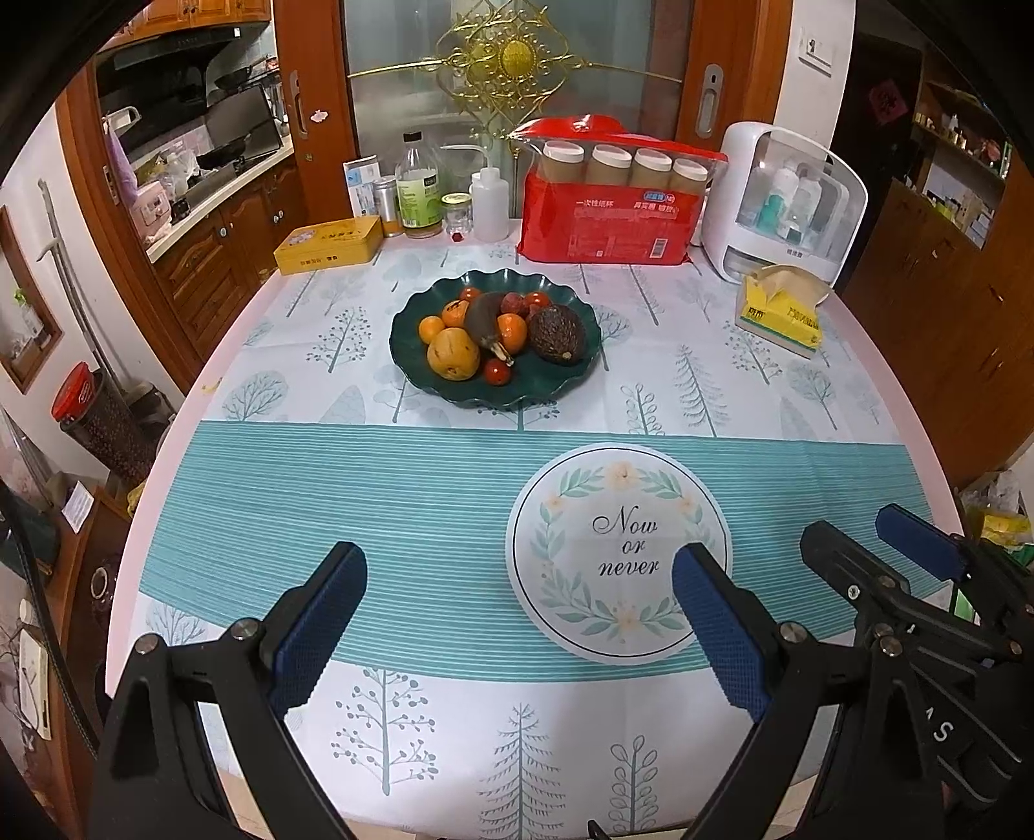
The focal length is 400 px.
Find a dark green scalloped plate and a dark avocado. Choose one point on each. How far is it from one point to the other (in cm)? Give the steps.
Dark green scalloped plate: at (536, 377), depth ≈ 41.6 cm
Dark avocado: at (554, 327), depth ≈ 39.0 cm
Gap across the image ≈ 5.0 cm
Depth gap = 41.6 - 39.0 = 2.6 cm
Total distance = sqrt(gap across the image^2 + depth gap^2) = sqrt(5.0^2 + 2.6^2) = 5.6 cm
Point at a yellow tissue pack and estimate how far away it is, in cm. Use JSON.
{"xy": [777, 302], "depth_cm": 44.9}
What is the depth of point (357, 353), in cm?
44.3
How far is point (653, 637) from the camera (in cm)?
26.9
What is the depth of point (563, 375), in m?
0.406
